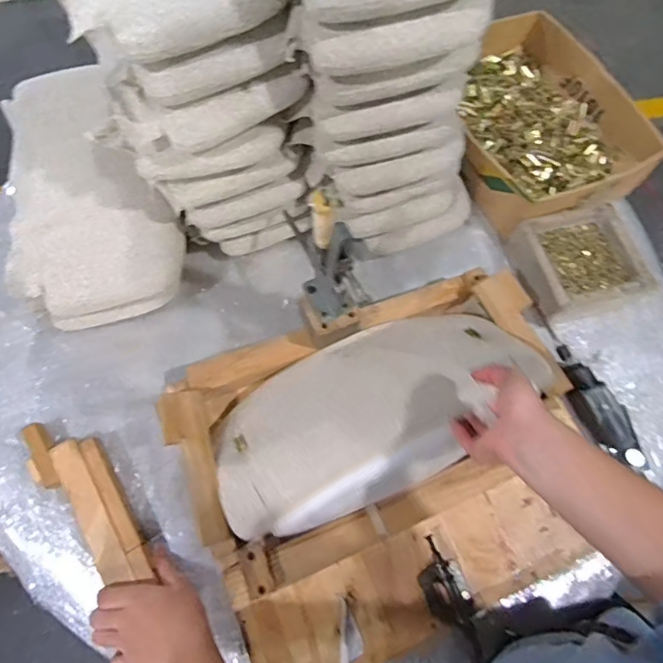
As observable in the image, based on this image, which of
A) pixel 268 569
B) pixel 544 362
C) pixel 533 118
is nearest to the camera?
pixel 268 569

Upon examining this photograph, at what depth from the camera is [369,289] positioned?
0.881 meters

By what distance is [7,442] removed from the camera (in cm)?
71.3

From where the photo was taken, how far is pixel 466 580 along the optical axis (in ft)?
2.267

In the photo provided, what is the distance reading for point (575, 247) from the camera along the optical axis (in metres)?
0.868

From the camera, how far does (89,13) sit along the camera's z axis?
497 millimetres

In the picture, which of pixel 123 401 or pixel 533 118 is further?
pixel 533 118

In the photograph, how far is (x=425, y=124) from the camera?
0.641m

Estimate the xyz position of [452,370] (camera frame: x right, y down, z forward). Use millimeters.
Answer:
(151, 49, 660)

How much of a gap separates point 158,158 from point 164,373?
32.6 centimetres

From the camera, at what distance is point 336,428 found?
24.57 inches

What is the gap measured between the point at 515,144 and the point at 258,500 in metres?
0.771

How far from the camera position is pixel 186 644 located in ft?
1.806

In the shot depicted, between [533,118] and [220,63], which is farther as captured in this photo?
[533,118]

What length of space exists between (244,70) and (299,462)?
44.6 cm

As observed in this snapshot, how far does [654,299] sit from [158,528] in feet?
2.784

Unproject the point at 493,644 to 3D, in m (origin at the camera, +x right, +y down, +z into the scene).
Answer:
(0.201, 0.389, 0.673)

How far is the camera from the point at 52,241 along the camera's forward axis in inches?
27.69

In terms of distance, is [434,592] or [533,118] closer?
[434,592]

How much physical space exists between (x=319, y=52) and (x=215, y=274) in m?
0.441

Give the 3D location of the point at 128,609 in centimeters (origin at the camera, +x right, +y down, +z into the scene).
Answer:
(-24.2, 32.9, 61.7)

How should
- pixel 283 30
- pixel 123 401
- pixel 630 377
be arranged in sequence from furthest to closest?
pixel 630 377, pixel 123 401, pixel 283 30

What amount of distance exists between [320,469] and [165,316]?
37.1 centimetres
